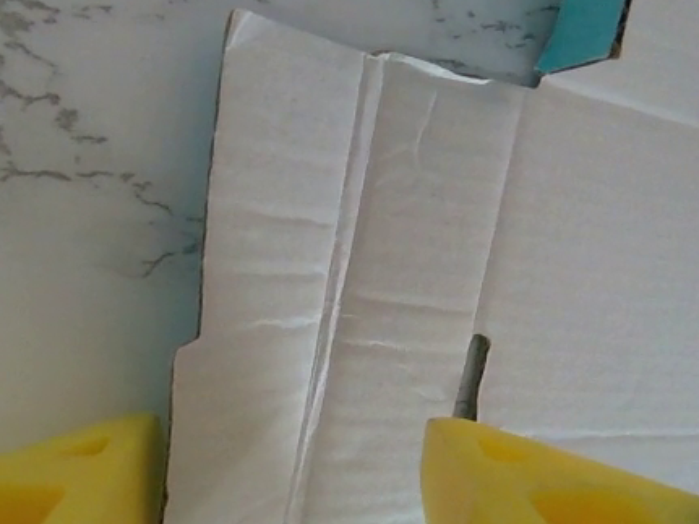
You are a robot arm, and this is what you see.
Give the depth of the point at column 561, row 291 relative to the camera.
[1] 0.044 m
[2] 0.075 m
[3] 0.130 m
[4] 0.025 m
3
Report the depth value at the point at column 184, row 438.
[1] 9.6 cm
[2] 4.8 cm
1
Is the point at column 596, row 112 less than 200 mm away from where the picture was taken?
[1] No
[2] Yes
2
